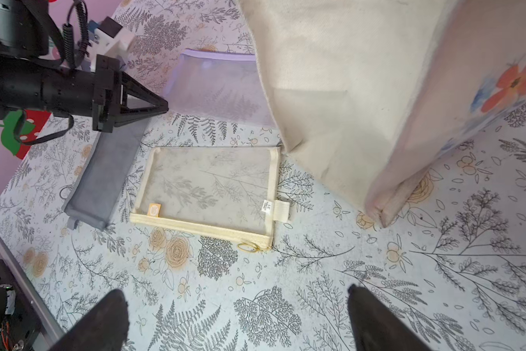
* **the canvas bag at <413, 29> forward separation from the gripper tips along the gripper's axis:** 9 cm
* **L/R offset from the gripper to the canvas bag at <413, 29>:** right by 9 cm
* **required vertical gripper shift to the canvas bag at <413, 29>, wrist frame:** up by 8 cm
